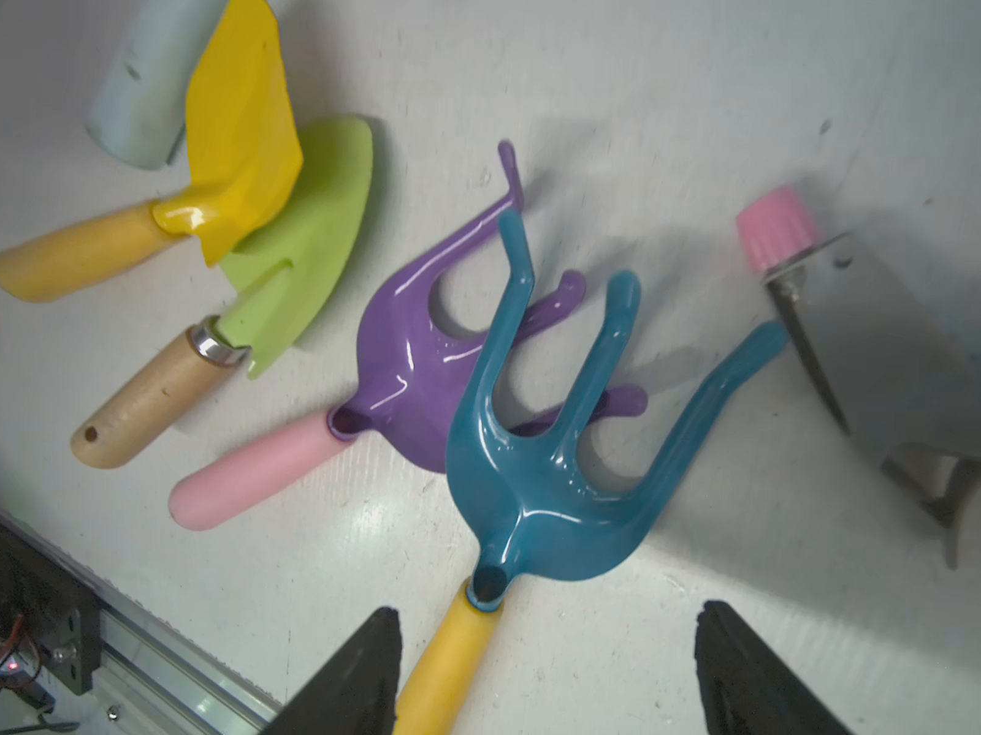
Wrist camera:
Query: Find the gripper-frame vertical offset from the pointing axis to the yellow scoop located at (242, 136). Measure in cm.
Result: Up 9.7 cm.
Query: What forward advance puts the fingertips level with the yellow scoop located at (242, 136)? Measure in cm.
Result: About 10.5 cm.
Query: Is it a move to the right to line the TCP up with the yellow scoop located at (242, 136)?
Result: No.
